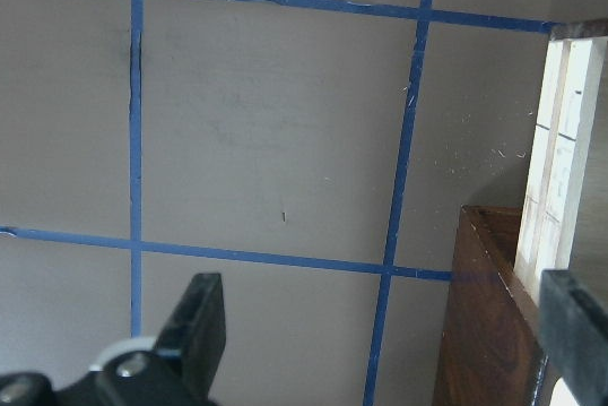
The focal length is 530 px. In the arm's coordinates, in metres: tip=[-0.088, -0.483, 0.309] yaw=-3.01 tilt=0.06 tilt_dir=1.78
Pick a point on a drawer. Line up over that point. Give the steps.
Drawer: at (606, 162)
Going straight down, the gripper lands at: (363, 100)
Error right in the image: about 0.157 m
Error up in the image: about -0.024 m
Image right, in the arm's axes = (cos(yaw), sin(yaw)) = (cos(-3.01), sin(-3.01)) = (-0.991, -0.131)
Image up, in the arm's axes = (-sin(yaw), cos(yaw)) = (0.131, -0.991)
Move = error right * image right + error up * image up = 0.157 * (-0.991, -0.131) + (-0.024) * (0.131, -0.991) = (-0.159, 0.003) m
Target = tip + move = (-0.088, -0.483) + (-0.159, 0.003) = (-0.247, -0.480) m
Length of the move = sqrt((-0.159)^2 + 0.003^2) = 0.159 m
Lined up already (within 0.02 m)? 0.159 >= 0.02, so no
